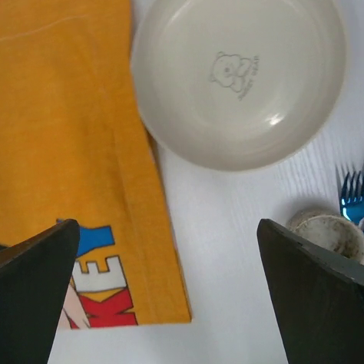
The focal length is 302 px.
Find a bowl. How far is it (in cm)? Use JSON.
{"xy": [236, 72], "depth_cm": 30.6}
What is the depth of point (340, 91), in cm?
28.2
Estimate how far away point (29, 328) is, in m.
0.097
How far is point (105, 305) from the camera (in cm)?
38.3
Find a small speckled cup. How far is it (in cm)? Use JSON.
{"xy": [329, 235], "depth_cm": 31.6}
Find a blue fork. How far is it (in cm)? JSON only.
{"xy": [350, 199], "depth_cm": 30.5}
